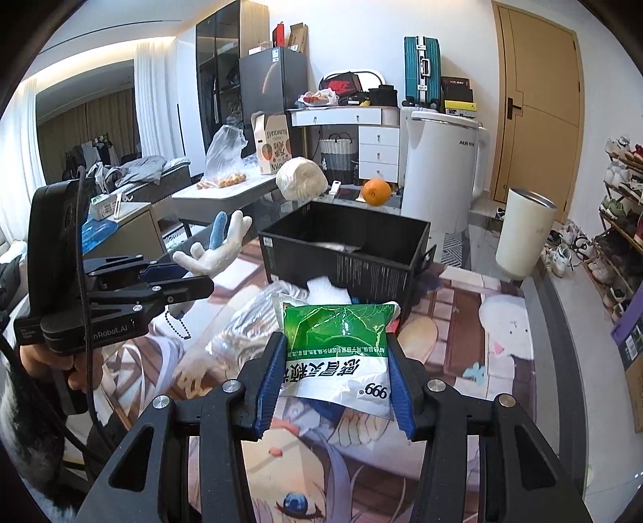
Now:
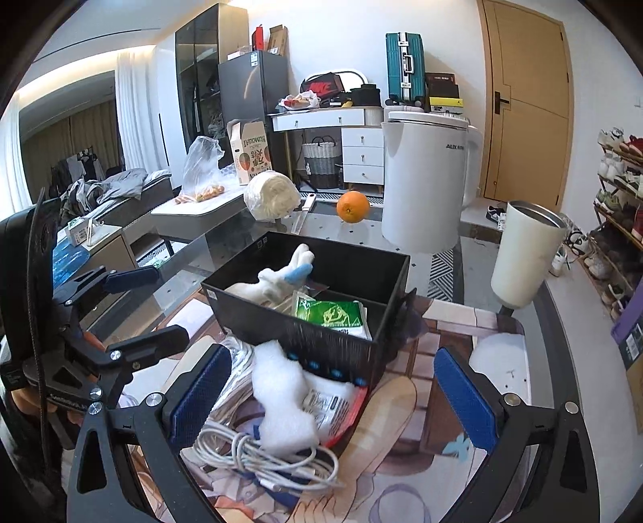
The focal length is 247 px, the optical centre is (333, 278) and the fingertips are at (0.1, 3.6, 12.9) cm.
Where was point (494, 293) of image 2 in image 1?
[498, 265]
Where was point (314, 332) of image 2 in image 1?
[362, 264]
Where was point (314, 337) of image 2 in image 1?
[361, 269]
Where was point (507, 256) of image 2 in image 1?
[509, 232]
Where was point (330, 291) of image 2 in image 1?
[362, 251]
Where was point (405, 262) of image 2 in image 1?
[426, 227]
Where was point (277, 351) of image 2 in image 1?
[327, 283]
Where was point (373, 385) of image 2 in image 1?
[404, 319]
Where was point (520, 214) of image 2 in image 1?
[520, 197]
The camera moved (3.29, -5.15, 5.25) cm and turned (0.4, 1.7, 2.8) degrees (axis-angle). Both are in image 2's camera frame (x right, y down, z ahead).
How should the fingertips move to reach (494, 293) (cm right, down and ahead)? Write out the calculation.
Match in image 1: (498, 265)
Lens distortion: too large to triangulate
Estimated depth ≈ 28.2 cm
Right of the camera ≈ 21.7 cm
Down from the camera ≈ 2.0 cm
From the fingertips = (right, down, depth) - fingertips = (21.7, 2.0, 28.2) - (0.1, 3.6, 12.9) = (21.6, -1.6, 15.3) cm
Between the fingers? no
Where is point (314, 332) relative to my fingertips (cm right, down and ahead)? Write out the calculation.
Match in image 1: (362, 264)
Lens distortion: small
Without the rotation = (362, 264) rotated by (-0.4, -1.7, -2.8) degrees = (354, 265)
Parallax in y = 265 - 332 = -67 px
Pixels from centre = 265 - 278 = -13 px
Depth = (focal length · move down - pixels from centre · move ahead) / parallax = (247 · (-5.15) - (-13) · 5.25) / (-67) = (-1272.05 - (-68.25)) / (-67) = -1203.8 / (-67) = 18.0 cm
Right of the camera = (x - centre x) · depth / focal length = (314 - 333) · 18.0 / 247 = -1.4 cm
Down from the camera = (y - centre y) · depth / focal length = (332 - 278) · 18.0 / 247 = 3.9 cm
From the fingertips = (right, down, depth) - fingertips = (-1.4, 3.9, 18.0) - (0.1, 3.6, 12.9) = (-1.5, 0.3, 5.1) cm
Between the fingers? no
